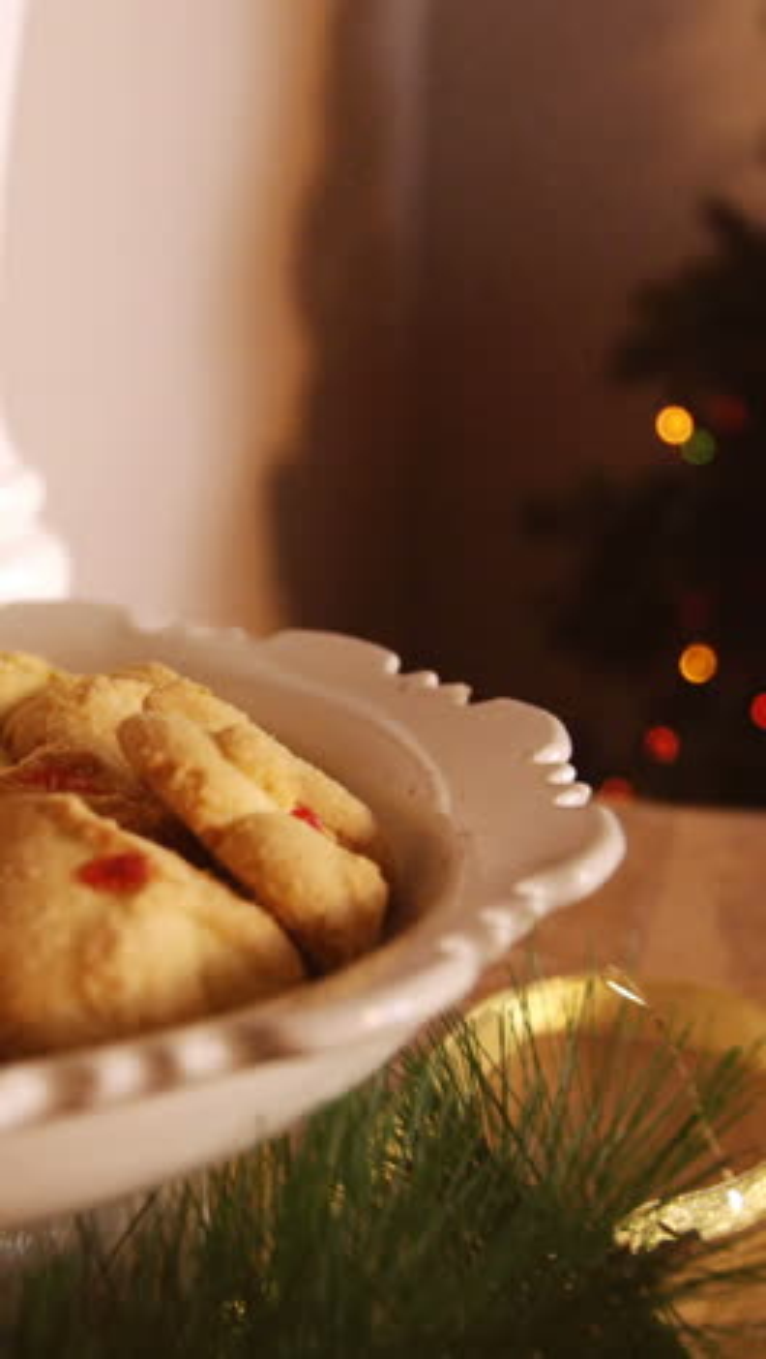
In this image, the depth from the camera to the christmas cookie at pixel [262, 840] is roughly 480 mm.
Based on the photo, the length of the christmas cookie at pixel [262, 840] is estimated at 60 mm.
